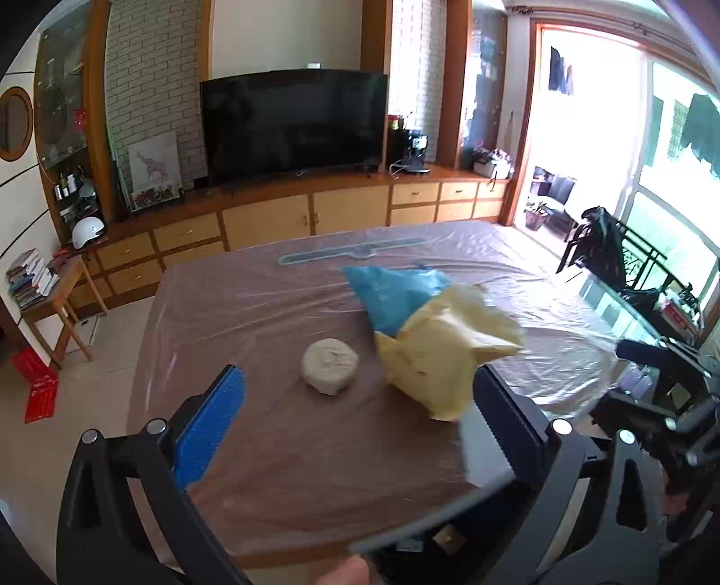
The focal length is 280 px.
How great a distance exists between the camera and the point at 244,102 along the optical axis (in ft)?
4.05

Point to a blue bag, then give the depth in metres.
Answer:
(396, 293), 0.297 metres

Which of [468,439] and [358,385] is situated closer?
[468,439]

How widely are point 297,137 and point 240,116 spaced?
1.322 feet

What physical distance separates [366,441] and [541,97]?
304.2 centimetres

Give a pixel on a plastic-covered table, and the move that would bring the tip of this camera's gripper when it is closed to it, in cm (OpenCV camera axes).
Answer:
(279, 450), offset (-6.6, 9.8, 7.4)

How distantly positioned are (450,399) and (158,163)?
7.160ft

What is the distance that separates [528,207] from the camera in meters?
2.49

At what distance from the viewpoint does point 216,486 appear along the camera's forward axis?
16.8 cm

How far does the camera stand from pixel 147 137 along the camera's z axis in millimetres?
1288

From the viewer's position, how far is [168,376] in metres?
0.25

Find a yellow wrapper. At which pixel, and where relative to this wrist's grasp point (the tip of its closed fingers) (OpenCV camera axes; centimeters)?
[441, 355], offset (6.3, 0.9, 6.4)

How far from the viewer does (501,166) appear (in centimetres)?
207.3

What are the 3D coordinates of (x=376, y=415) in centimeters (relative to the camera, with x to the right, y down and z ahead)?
(1.8, 11.0, 23.7)

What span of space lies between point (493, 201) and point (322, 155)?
1703mm

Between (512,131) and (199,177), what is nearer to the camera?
(199,177)

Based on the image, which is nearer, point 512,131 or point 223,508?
point 223,508

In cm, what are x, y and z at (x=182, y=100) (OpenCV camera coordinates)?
(-121.0, -135.9, 126.5)

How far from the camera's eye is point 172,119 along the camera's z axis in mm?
1320

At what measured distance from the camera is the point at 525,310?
35.5 centimetres
